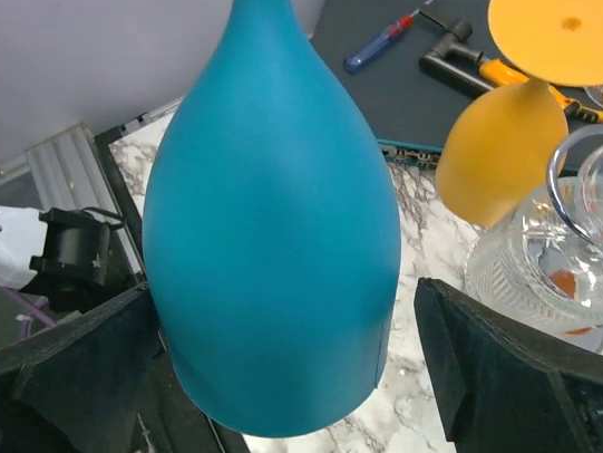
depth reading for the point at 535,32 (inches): 7.7
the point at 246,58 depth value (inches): 3.5
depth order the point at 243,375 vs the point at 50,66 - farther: point at 50,66
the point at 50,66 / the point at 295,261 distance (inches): 24.4
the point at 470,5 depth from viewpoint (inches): 24.4
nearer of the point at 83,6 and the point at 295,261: point at 295,261
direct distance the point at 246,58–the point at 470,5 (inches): 25.7
